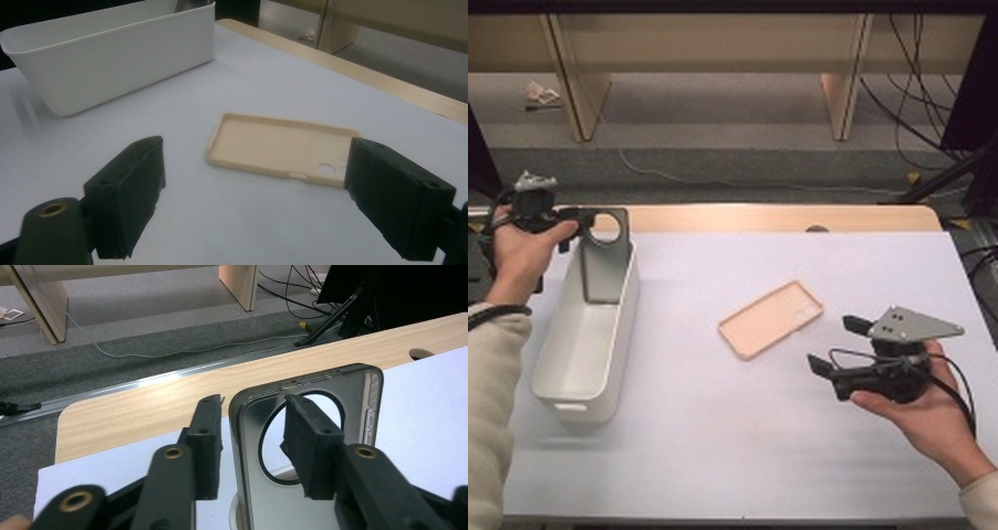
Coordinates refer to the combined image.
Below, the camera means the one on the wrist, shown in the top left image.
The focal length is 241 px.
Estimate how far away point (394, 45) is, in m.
2.05
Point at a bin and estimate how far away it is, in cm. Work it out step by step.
Position in the image: (109, 61)
Edges: (23, 75), (213, 36)
Apparent size = sqrt((213 - 23)^2 + (75 - 36)^2) = 194 px
True size: about 25.6 cm
Depth = focal length * true size / apparent size = 241 * 25.6 / 194 = 31.8 cm
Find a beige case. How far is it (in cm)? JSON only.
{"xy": [276, 146], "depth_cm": 27.5}
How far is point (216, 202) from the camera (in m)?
0.23
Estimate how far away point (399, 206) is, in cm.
7.0
